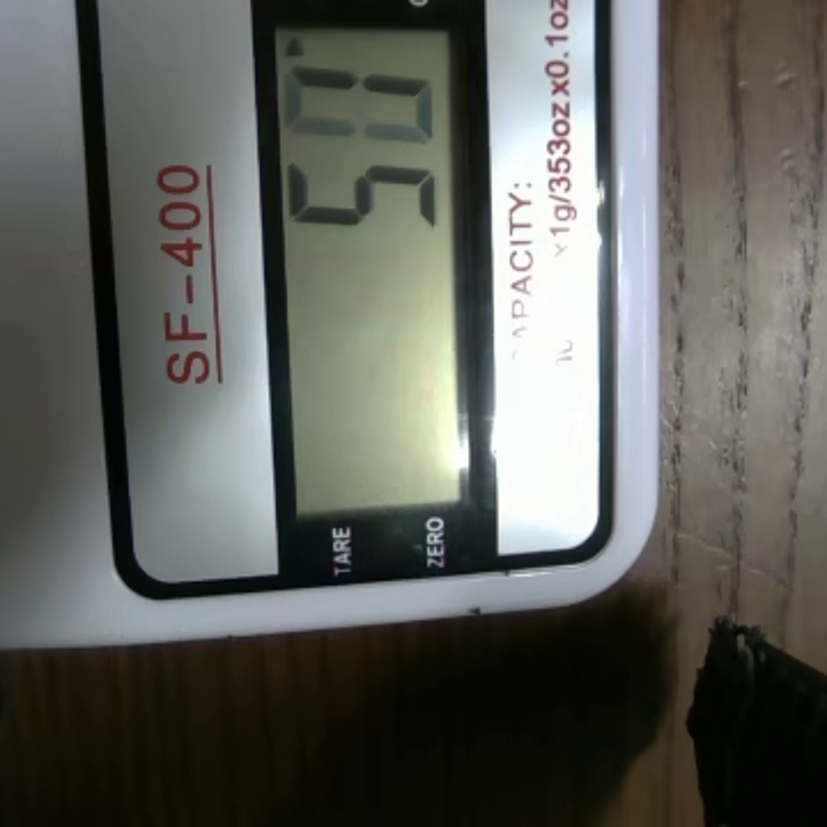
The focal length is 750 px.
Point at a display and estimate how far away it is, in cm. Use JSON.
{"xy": [364, 79], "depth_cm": 8.0}
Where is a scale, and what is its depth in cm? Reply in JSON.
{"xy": [205, 382], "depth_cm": 8.0}
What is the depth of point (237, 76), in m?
0.078
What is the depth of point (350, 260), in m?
0.081
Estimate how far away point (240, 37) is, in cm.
7.8
